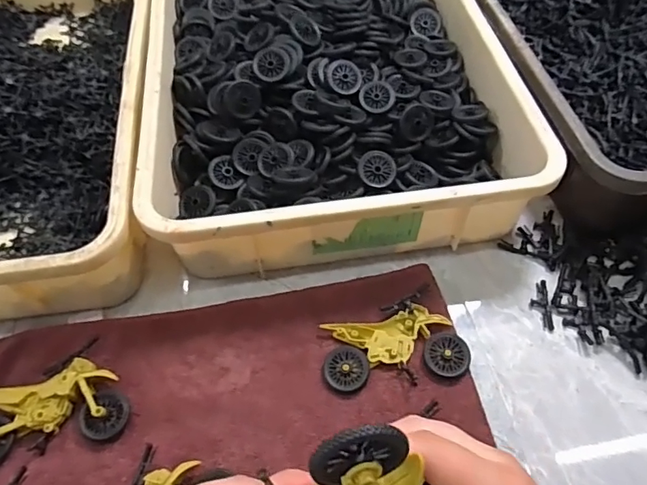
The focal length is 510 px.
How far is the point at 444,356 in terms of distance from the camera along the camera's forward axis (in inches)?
16.39

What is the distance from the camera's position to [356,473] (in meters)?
0.185

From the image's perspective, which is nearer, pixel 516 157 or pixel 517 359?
pixel 517 359

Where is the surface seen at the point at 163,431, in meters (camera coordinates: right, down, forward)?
(-0.122, 0.144, 0.389)

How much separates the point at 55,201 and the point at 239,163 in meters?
0.190

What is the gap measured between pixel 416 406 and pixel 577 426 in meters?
0.129

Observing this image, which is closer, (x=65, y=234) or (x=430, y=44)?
(x=65, y=234)

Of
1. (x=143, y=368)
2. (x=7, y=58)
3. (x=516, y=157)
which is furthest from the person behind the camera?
(x=7, y=58)

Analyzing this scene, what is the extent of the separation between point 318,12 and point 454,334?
1.311 ft

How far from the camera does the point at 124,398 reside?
0.402 metres

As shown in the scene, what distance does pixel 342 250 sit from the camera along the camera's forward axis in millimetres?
467

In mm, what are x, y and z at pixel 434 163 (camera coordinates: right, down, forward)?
(116, -82, 525)

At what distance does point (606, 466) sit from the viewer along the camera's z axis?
0.377 metres

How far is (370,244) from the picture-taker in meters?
0.468

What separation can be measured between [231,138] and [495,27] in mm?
306

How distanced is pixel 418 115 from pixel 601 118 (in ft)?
0.658

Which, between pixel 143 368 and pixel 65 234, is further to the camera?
pixel 65 234

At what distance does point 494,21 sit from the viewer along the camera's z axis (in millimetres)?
542

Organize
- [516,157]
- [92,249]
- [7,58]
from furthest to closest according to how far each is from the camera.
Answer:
1. [7,58]
2. [516,157]
3. [92,249]

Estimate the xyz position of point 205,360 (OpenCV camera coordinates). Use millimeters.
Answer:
(-98, 99, 427)

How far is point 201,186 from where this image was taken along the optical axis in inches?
19.69

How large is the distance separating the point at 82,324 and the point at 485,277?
1.196ft

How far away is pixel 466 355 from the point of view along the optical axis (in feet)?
1.361
